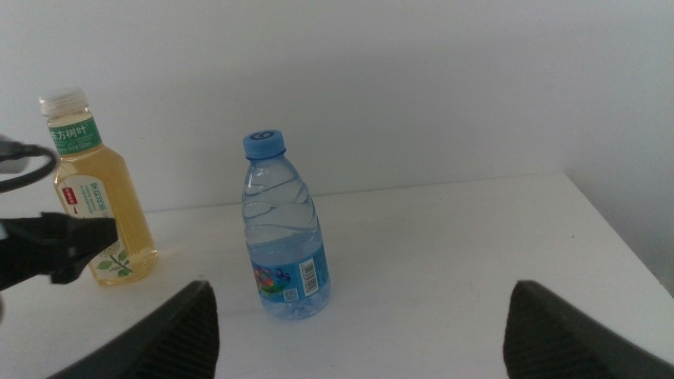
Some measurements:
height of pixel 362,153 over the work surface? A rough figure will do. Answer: Its height is 0.05 metres.
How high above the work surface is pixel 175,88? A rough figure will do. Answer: Its height is 0.16 metres.
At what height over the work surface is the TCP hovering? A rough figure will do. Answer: I'd estimate 0.19 metres.
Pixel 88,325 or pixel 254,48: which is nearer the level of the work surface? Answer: Pixel 88,325 is lower.
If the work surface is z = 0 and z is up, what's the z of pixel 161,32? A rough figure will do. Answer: Its height is 0.23 metres.
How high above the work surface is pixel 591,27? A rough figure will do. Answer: It's 0.18 metres up.
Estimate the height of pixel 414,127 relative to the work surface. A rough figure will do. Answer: It's 0.08 metres up.
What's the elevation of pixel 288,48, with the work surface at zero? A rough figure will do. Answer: It's 0.19 metres up.
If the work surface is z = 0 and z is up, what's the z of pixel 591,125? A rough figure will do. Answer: Its height is 0.06 metres.
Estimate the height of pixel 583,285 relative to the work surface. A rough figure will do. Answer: It's 0.00 metres up.
